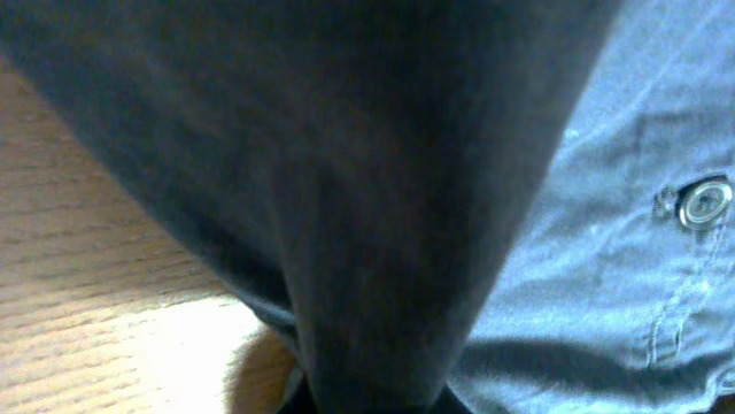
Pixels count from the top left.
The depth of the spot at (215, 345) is 4in.
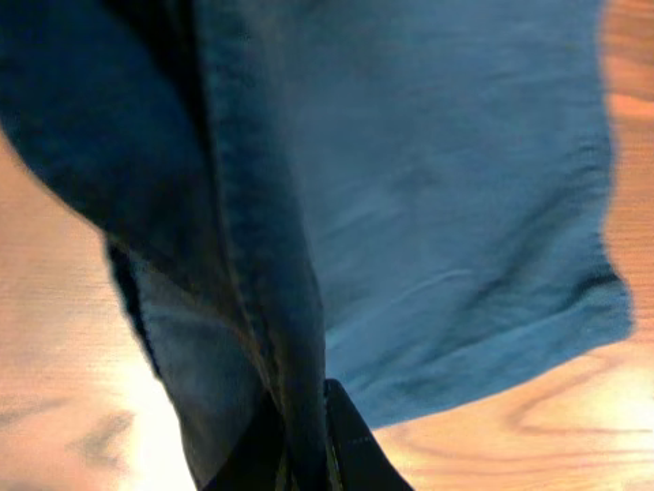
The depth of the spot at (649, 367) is 15in.
